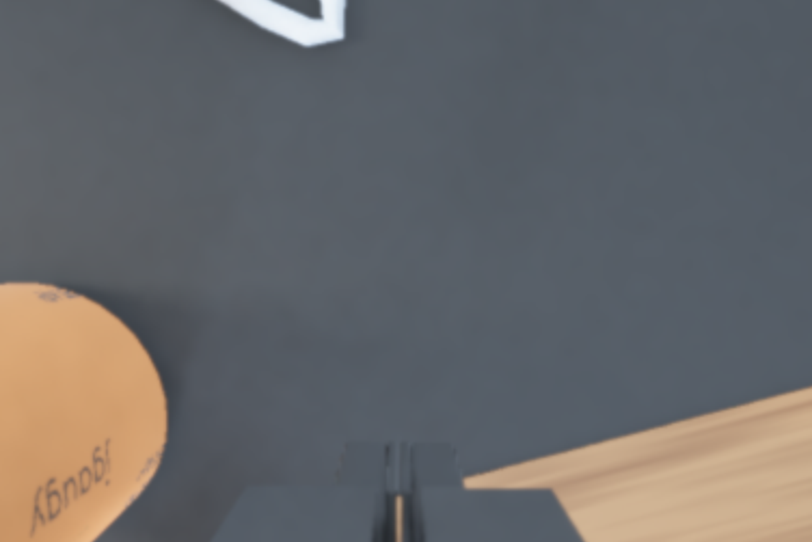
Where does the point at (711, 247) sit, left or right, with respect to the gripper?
It's right for the point at (711, 247).
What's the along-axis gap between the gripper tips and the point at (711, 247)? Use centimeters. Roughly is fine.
Approx. 3 centimeters.
